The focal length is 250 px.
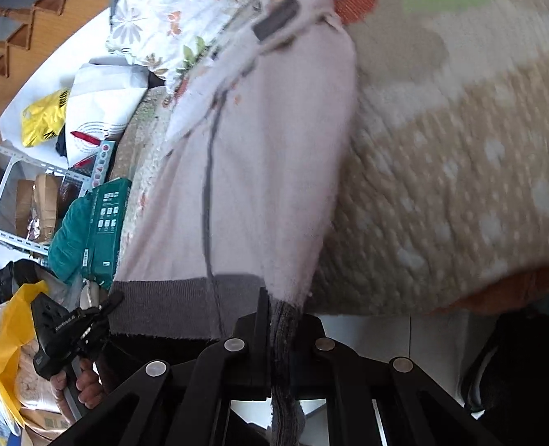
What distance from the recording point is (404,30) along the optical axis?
0.399 ft

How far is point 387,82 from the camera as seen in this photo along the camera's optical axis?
12.8 cm

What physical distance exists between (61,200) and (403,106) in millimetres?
1331

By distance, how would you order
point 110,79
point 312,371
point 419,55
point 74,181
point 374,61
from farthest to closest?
point 74,181, point 110,79, point 374,61, point 419,55, point 312,371

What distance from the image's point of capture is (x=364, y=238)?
0.127 m

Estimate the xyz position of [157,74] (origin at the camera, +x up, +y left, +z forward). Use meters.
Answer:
(0.457, 0.357, 0.618)

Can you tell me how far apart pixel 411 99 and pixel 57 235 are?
1.087 meters

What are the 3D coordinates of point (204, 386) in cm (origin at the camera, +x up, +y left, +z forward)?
(-4.7, 2.0, 6.0)

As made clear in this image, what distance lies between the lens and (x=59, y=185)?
0.820 metres

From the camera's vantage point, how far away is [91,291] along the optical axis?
59.4 cm

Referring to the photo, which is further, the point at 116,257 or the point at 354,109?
the point at 116,257

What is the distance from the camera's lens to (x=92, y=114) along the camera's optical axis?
70.5 centimetres

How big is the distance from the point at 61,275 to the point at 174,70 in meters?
0.854

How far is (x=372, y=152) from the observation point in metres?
0.128

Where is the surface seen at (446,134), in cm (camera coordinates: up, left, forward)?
(4.4, -8.4, 9.8)

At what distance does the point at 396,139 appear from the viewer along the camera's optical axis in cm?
11.8

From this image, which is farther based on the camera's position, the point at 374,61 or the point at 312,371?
the point at 374,61

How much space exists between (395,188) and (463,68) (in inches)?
3.34

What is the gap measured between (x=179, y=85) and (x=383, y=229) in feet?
2.293

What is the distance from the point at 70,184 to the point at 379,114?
1.320 meters

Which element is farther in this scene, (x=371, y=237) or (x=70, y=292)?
(x=70, y=292)

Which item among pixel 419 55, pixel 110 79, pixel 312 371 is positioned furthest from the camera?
pixel 110 79

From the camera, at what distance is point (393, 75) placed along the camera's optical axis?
125mm
